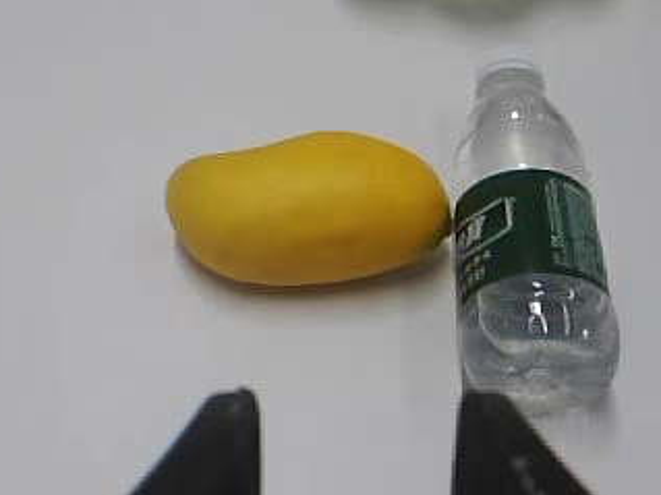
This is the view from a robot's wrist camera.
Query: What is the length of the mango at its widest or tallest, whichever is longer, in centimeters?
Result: The span of the mango along its longest direction is 11.2cm.
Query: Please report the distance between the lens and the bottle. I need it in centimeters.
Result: Relative to the camera, the bottle sits at a depth of 37.3cm.
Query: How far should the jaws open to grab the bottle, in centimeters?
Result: To grasp the bottle, the gripper must open about 5.5cm.
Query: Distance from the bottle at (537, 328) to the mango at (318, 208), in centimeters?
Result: The Euclidean distance from the mango at (318, 208) to the bottle at (537, 328) measures 9.8cm.
